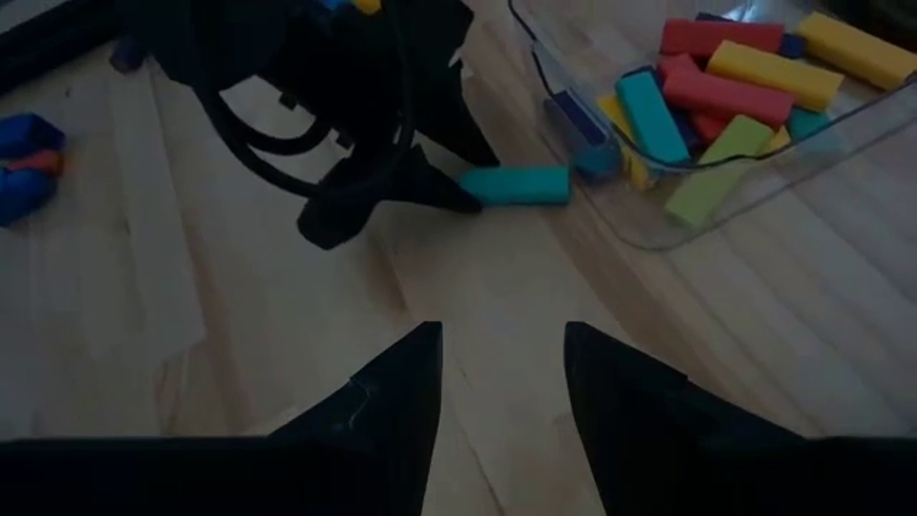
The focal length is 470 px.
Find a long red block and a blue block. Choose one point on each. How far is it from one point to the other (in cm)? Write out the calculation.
Long red block: pixel (698, 92), depth ≈ 30.3 cm
Blue block: pixel (656, 135), depth ≈ 29.3 cm
Gap across the image ≈ 4.4 cm
Depth gap = 30.3 − 29.3 = 1.0 cm
Total distance = √(gap across the image² + depth gap²) = √(4.4² + 1.0²) = 4.5 cm
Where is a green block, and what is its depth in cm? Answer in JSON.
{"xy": [708, 185], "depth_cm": 28.5}
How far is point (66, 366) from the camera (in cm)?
34.5
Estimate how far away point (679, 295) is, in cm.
28.2
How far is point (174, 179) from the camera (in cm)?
40.7
